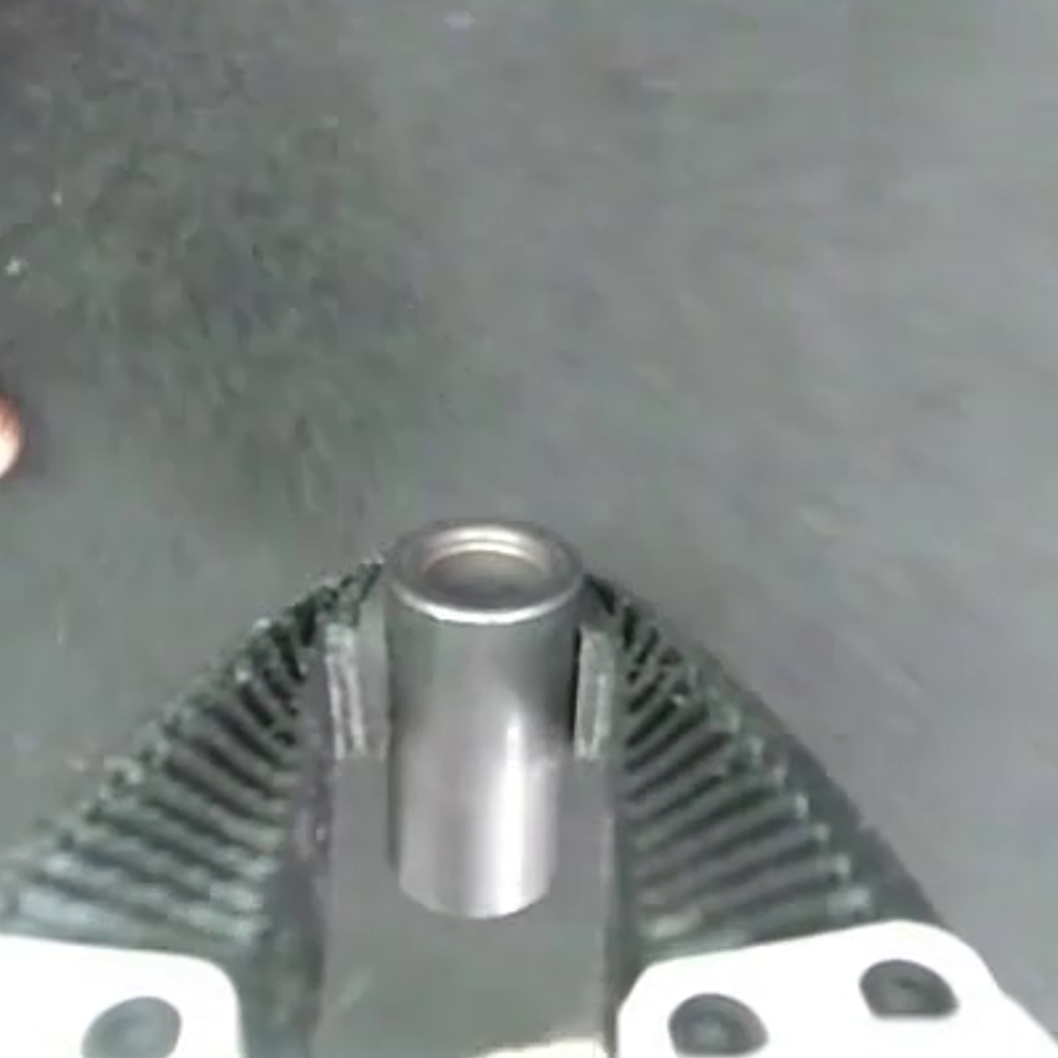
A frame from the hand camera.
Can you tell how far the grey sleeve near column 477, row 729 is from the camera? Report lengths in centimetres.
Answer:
About 11.5 centimetres
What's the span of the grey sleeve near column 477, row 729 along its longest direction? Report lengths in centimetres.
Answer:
About 4.2 centimetres
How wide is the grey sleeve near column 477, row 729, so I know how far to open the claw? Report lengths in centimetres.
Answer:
About 1.8 centimetres
